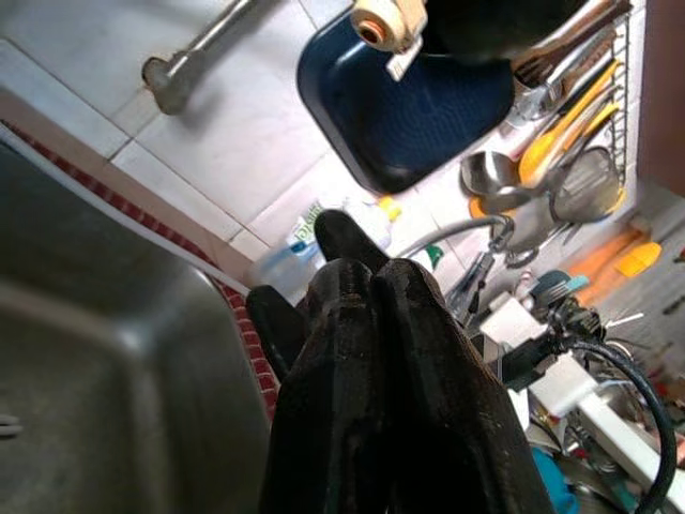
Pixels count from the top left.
distance camera point (298, 57)
A. 1.899 meters
B. 1.207 meters
C. 0.767 meters
D. 0.488 meters
Answer: D. 0.488 meters
For this image, determine the depth of point (51, 26).
A. 0.700 meters
B. 0.370 meters
C. 0.196 meters
Answer: B. 0.370 meters
What is the depth value of point (122, 402)?
A. 3.350 meters
B. 1.718 meters
C. 0.452 meters
D. 0.881 meters
Answer: C. 0.452 meters
what's the real distance point (103, 165) to point (408, 55)
A. 0.329 meters
B. 0.633 meters
C. 0.089 meters
D. 0.171 meters
Answer: A. 0.329 meters
Range to point (258, 276)?
A. 0.296 meters
B. 0.994 meters
C. 0.542 meters
D. 0.161 meters
Answer: C. 0.542 meters
So how much further back is point (132, 448) than point (408, 55), then?
A. 0.175 meters
B. 0.089 meters
Answer: B. 0.089 meters
What's the distance to point (103, 165) from the camera position?
A. 0.446 meters
B. 0.164 meters
C. 0.270 meters
Answer: A. 0.446 meters
How far is it from point (122, 402) over to point (258, 276)?
A. 0.369 meters
B. 0.674 meters
C. 0.202 meters
Answer: C. 0.202 meters
